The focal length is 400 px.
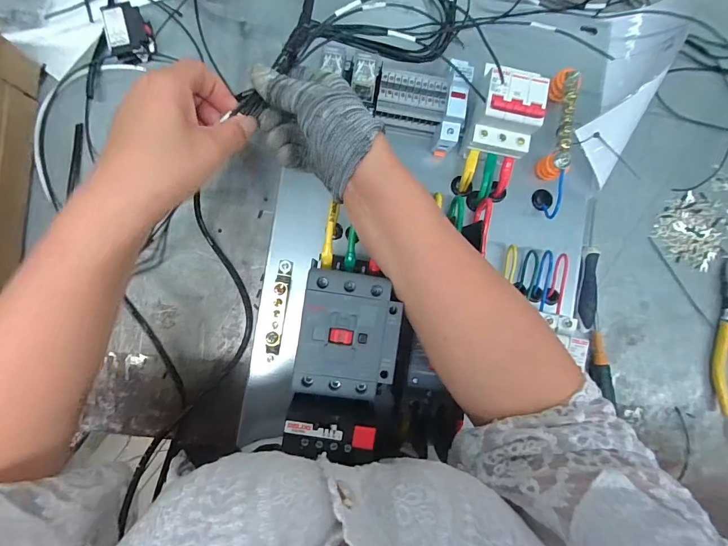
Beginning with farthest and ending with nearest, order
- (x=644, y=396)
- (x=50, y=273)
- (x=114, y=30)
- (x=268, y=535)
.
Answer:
1. (x=644, y=396)
2. (x=114, y=30)
3. (x=50, y=273)
4. (x=268, y=535)

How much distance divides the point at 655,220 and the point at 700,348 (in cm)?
15.6

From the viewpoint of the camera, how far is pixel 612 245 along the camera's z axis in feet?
1.44

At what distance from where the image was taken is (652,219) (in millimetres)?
449

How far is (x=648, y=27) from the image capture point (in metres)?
0.41

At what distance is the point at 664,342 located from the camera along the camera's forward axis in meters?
0.46

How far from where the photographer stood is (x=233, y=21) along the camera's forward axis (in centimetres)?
42.4

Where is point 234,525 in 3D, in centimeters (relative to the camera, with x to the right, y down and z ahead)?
(-5.7, 11.2, 17.5)

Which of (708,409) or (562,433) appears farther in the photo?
(708,409)

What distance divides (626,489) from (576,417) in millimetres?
46

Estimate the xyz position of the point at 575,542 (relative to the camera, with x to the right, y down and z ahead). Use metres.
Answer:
(0.097, 0.124, 0.182)

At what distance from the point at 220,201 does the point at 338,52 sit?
18.7 centimetres

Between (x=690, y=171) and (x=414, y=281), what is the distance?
14.98 inches

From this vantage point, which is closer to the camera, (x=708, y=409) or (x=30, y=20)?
(x=30, y=20)

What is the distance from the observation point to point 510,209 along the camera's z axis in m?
0.42

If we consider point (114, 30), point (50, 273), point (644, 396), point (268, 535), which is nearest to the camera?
point (268, 535)

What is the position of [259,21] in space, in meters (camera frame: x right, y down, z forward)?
(-0.112, -0.271, 0.427)

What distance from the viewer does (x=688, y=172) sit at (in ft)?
1.45

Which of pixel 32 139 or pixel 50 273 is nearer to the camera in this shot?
pixel 50 273

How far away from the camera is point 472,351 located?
0.892 feet

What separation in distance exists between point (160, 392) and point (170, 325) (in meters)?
0.07

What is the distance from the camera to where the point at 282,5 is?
17.07 inches
